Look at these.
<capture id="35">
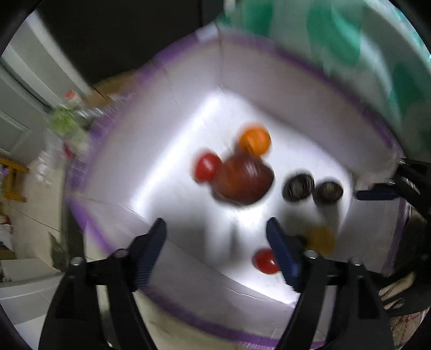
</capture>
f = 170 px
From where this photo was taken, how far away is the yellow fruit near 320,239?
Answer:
~16.0 centimeters.
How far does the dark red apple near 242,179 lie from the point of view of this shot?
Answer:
~14.7 centimeters.
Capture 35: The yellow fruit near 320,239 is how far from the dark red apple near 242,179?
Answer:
~12.5 centimeters.
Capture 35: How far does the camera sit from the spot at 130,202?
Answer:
~18.4 centimeters.
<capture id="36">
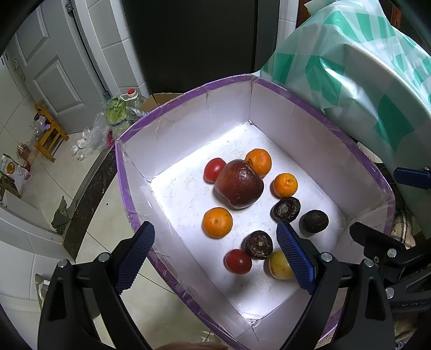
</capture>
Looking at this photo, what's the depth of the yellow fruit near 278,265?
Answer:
~16.3 centimeters.
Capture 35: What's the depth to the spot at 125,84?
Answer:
~55.1 centimeters.
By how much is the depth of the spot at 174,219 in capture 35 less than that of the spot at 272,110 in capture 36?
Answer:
4.9 centimeters.
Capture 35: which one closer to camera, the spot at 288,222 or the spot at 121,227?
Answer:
The spot at 121,227.
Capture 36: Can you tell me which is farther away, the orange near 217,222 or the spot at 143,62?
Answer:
The spot at 143,62.
